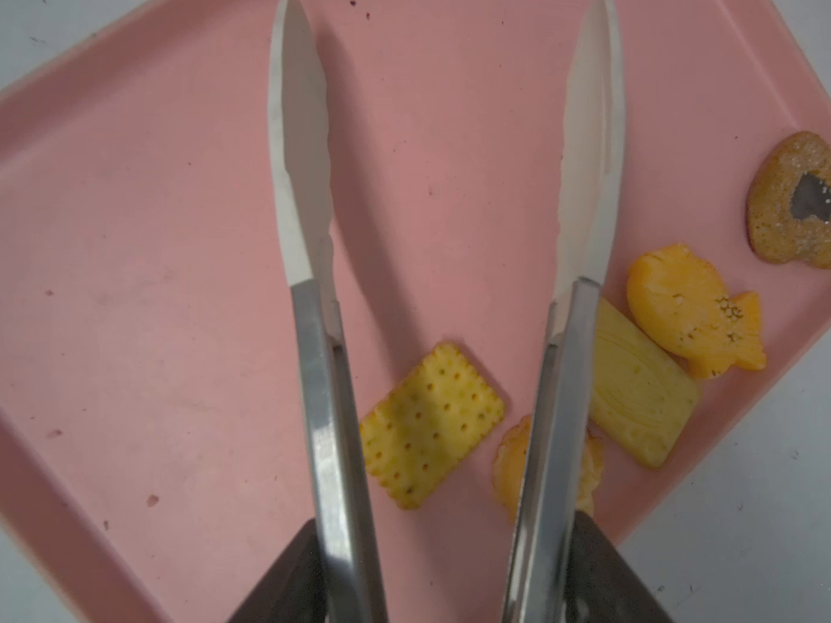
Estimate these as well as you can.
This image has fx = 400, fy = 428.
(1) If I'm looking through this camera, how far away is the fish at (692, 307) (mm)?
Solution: That's 179 mm.
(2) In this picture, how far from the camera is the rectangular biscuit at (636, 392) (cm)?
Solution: Around 17.6 cm.
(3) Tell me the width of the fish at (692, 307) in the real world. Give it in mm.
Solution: 40 mm, roughly.
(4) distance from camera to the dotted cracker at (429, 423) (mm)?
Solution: 167 mm from the camera.
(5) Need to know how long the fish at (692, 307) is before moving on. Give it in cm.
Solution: close to 7.6 cm
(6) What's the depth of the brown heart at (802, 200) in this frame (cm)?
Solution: The brown heart at (802, 200) sits about 20.8 cm away.
